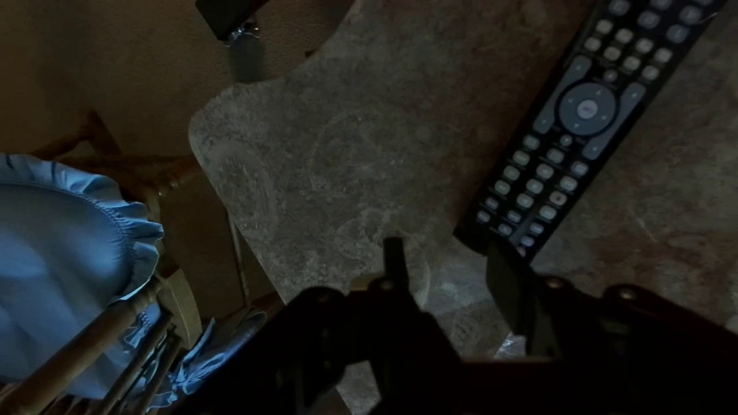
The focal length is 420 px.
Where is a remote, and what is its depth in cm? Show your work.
Location: (562, 150)
Edge pixels: (545, 84), (621, 142)
Span in pixels = sqrt((621 - 545)^2 + (142 - 84)^2) = 96 px
Actual span ≈ 4.7 cm
Distance = focal length * actual span / span in pixels = 420 * 4.7 / 96 = 20.6 cm
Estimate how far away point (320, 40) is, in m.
0.785
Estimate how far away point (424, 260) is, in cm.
29.3
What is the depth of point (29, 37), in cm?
97.5
